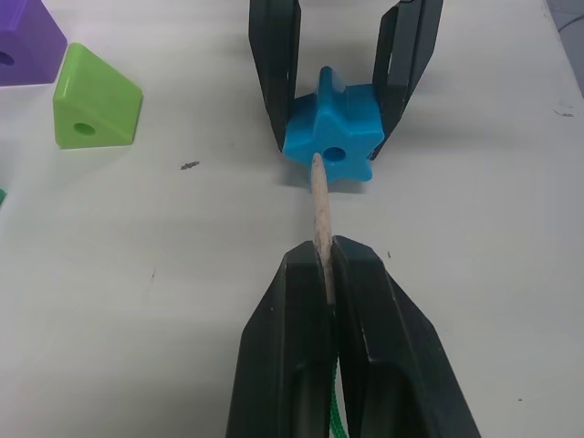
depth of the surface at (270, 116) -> The surface at (270, 116) sits about 12.4 cm away.
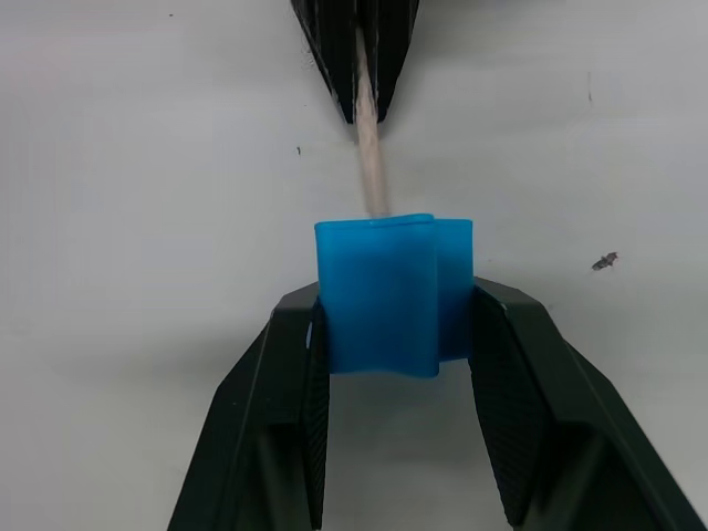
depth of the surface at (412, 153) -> The surface at (412, 153) sits about 11.8 cm away.
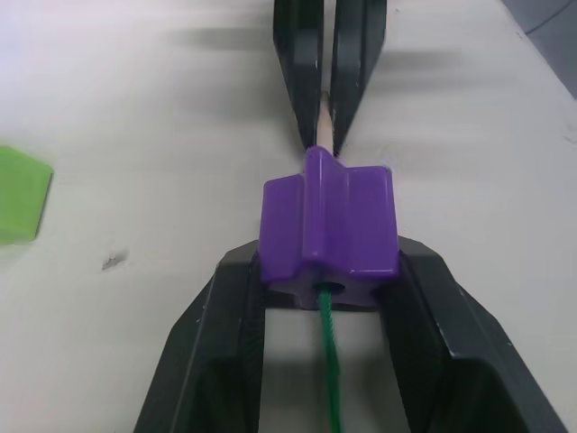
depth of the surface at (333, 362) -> The surface at (333, 362) sits about 8.0 cm away.
